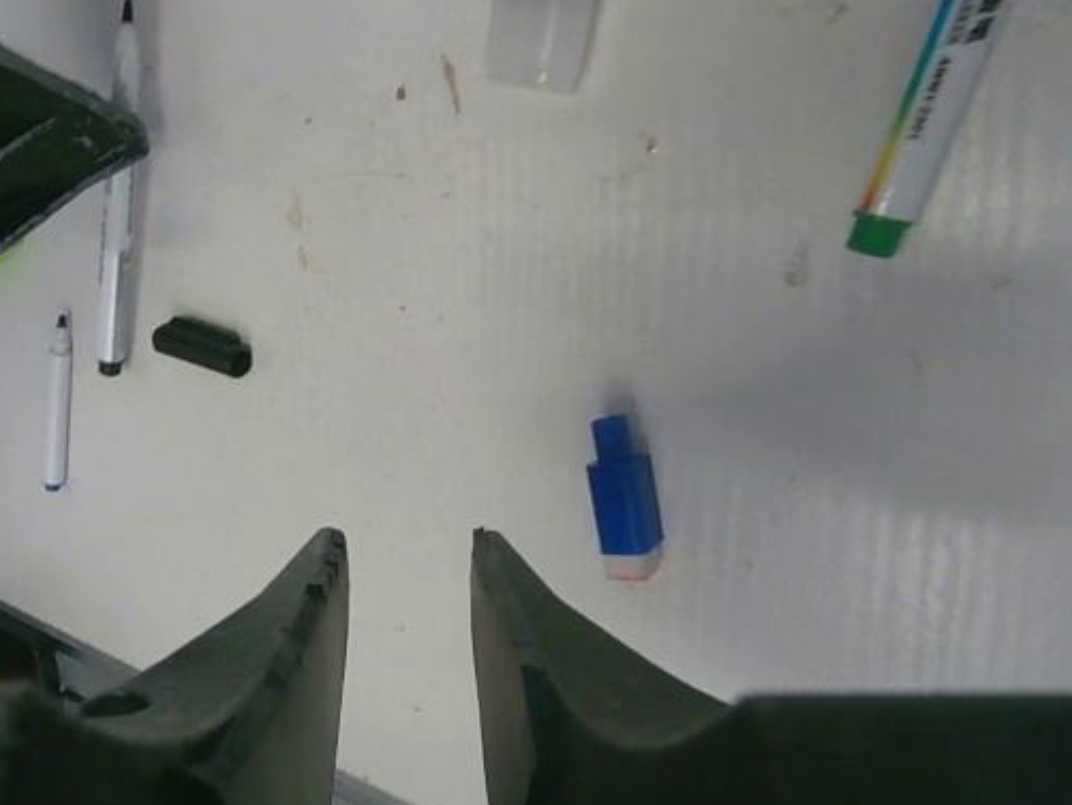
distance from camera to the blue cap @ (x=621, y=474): 19.8 cm
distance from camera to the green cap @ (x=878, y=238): 15.5 cm
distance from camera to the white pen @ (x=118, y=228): 30.5 cm
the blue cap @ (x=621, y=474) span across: 1.5 cm
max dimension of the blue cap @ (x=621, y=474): 3.4 cm
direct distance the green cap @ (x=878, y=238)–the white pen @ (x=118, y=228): 25.1 cm
